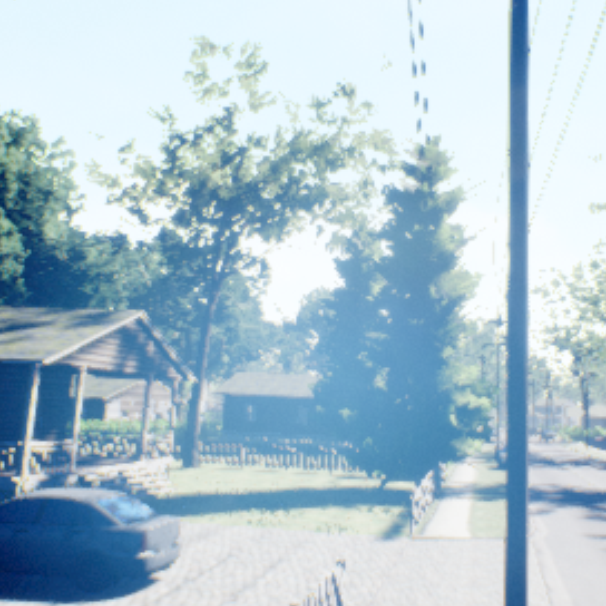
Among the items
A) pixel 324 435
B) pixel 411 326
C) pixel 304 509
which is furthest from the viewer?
pixel 324 435

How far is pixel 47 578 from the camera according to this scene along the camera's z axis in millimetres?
14338

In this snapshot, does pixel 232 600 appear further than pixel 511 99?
Yes

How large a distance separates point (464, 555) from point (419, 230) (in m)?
16.2

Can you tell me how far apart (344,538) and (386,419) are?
11855 mm

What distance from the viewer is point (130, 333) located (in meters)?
27.6

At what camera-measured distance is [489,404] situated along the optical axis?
29.6m

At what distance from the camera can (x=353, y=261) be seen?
6138 cm

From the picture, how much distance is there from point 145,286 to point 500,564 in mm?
64811

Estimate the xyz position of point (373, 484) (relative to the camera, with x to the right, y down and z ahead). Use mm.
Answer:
(3502, 8589, 33923)

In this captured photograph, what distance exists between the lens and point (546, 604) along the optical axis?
1291 centimetres

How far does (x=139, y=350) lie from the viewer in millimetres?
28330

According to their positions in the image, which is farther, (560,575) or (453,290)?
(453,290)

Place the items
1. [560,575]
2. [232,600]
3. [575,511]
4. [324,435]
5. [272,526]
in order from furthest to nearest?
[324,435] > [575,511] > [272,526] > [560,575] > [232,600]

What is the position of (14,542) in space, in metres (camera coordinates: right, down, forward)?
(-5.18, 4.37, 13.78)

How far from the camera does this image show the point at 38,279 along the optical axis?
6196 cm

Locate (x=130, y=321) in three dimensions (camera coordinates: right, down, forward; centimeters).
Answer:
(-631, 68, 2757)

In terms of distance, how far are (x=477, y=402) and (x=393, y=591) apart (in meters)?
17.3

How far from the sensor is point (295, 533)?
20.0 metres

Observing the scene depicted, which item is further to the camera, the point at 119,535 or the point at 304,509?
the point at 304,509

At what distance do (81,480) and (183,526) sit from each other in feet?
18.6

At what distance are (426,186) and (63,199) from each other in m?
38.1

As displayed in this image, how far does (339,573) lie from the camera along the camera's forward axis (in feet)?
32.7
